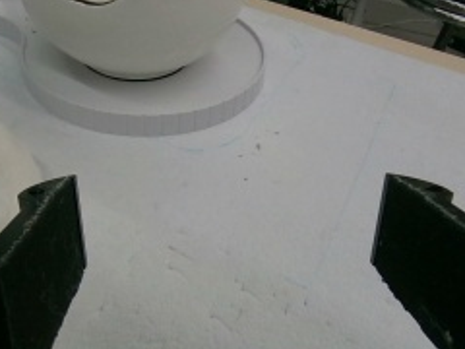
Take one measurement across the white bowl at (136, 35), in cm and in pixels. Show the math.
Physical size ~ 10.2 cm
Opposite edges: (43, 35), (221, 35)
Size in pixels = 221 - 43 = 178 px
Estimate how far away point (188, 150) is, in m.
0.244
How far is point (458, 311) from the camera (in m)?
0.081
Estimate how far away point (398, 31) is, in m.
1.813
